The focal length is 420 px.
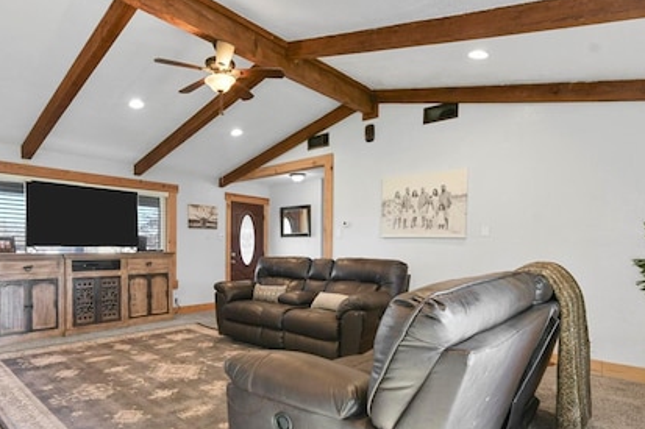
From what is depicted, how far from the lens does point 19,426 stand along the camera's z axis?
7.30 ft

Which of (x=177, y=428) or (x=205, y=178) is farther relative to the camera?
(x=205, y=178)

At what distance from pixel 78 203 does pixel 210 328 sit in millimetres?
2423

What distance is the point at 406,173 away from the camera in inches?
212

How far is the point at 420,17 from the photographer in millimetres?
3441

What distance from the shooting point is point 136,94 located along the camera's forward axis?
4.54 meters

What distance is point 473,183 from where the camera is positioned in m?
4.86

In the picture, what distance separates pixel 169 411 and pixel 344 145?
4328 mm

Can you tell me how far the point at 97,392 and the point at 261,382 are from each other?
2138 mm

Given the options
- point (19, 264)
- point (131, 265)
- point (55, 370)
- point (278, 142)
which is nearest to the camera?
point (55, 370)

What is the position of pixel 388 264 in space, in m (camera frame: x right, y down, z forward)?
(0.65, 0.54, 4.45)

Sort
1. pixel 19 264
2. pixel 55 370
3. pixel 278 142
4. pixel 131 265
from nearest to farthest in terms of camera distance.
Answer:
pixel 55 370 < pixel 19 264 < pixel 131 265 < pixel 278 142

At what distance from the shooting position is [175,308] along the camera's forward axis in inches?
250

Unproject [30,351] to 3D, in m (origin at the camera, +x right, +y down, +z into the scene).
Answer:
(-2.96, 1.39, 3.83)

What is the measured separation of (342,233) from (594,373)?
3129 millimetres

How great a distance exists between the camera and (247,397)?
4.90 feet

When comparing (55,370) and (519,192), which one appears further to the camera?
(519,192)

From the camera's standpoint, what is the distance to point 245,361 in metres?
1.54

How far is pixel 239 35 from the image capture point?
12.1 feet

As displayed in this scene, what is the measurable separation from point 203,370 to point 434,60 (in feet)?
11.6

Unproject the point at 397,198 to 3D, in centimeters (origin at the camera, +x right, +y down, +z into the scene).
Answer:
(90, -17, 544)

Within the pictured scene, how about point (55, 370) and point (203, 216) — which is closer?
point (55, 370)

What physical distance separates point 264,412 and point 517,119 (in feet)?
13.8
